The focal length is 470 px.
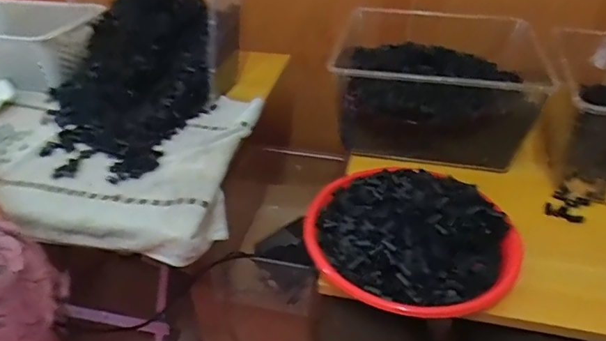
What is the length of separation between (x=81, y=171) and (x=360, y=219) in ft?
1.371

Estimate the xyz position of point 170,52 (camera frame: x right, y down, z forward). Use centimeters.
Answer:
(-23.2, -20.6, 81.8)

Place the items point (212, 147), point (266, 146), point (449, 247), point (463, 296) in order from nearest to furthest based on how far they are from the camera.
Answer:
1. point (463, 296)
2. point (449, 247)
3. point (212, 147)
4. point (266, 146)

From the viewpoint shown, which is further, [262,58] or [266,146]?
[266,146]

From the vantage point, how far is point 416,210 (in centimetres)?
54.6

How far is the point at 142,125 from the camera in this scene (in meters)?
0.752

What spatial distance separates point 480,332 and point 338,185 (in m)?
0.241

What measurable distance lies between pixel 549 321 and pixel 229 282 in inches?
21.22

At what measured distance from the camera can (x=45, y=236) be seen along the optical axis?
0.618 meters

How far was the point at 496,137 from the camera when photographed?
0.651 m

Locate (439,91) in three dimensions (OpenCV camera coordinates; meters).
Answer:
(0.174, -0.101, 0.596)

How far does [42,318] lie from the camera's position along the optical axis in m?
0.422

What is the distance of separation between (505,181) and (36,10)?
99.9cm

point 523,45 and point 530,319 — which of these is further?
point 523,45

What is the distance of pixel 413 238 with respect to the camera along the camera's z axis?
20.44 inches

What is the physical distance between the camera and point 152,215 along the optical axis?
1.947 feet

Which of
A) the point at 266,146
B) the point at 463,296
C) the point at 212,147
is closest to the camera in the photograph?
the point at 463,296

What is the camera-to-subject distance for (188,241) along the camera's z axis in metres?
0.583

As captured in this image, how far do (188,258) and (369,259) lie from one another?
0.781 feet

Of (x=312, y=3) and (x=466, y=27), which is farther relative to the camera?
(x=312, y=3)

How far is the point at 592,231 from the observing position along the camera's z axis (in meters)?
0.582

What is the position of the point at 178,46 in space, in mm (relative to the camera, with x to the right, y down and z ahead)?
(-217, -217, 818)

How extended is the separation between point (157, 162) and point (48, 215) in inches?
6.17
